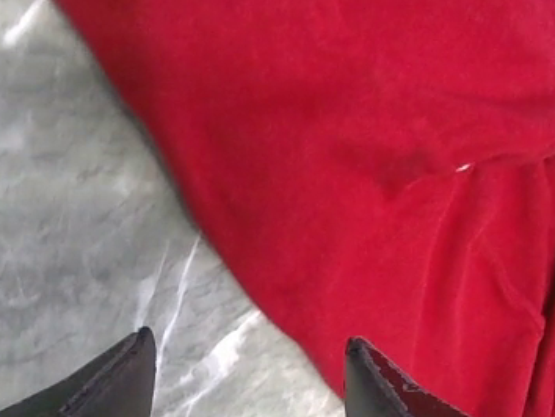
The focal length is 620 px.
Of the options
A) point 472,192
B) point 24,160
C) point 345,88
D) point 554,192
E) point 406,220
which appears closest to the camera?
point 24,160

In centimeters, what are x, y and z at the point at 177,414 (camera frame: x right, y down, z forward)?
(-3.8, 7.9, 22.8)

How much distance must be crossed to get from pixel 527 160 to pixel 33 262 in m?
0.21

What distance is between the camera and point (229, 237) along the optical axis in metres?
0.22

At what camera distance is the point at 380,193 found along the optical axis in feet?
0.81

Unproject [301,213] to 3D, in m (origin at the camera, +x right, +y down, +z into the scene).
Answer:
(0.009, 0.002, 0.227)

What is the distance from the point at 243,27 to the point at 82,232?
83 mm

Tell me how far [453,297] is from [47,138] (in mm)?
190

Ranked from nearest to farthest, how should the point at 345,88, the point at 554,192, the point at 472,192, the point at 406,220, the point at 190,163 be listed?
1. the point at 190,163
2. the point at 345,88
3. the point at 406,220
4. the point at 472,192
5. the point at 554,192

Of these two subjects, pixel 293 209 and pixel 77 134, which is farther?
pixel 293 209

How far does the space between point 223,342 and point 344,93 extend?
103 mm

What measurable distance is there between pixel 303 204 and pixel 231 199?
29mm

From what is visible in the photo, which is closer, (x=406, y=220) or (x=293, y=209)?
(x=293, y=209)

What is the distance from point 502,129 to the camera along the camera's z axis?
0.846 feet

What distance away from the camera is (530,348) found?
1.047 feet

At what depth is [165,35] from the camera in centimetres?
18.9

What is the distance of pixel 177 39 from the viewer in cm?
19.1

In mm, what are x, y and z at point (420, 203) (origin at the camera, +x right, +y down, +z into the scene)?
(60, -2, 259)

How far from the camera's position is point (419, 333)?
0.916 ft

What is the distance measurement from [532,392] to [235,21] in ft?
0.86

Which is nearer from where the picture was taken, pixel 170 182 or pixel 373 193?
pixel 170 182

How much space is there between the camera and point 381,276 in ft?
0.84

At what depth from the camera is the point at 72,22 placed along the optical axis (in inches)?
7.22
